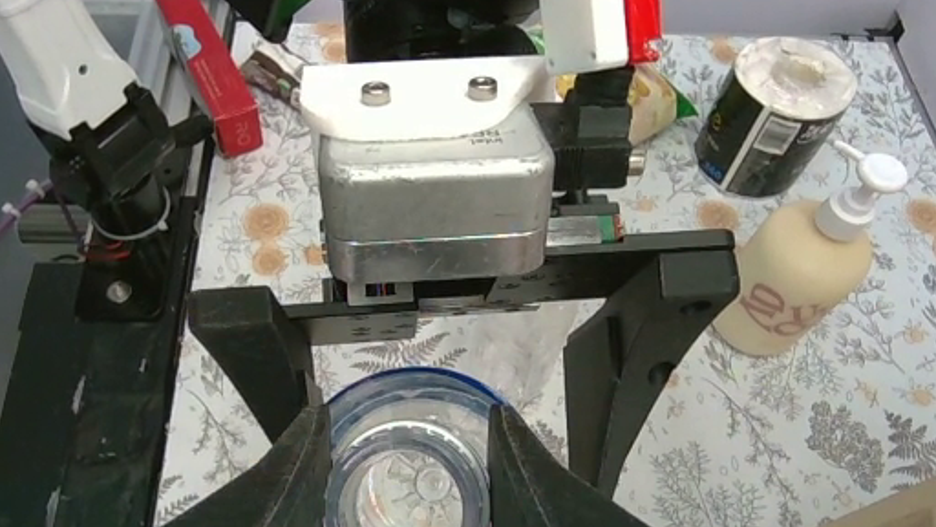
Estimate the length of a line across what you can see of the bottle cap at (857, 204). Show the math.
Real span ~ 5.8 cm
Endpoints: (848, 240), (872, 154)
Span in pixels = sqrt((872 - 848)**2 + (240 - 154)**2) = 89 px
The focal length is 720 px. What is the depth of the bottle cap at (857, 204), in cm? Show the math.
Distance = focal length * real span / span in pixels = 720 * 5.8 / 89 = 46.9 cm
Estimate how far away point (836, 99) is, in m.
0.580
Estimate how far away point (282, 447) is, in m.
0.117
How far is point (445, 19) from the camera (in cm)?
20.7
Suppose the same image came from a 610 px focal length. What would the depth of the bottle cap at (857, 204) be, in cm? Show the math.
Distance = focal length * real span / span in pixels = 610 * 5.8 / 89 = 39.8 cm
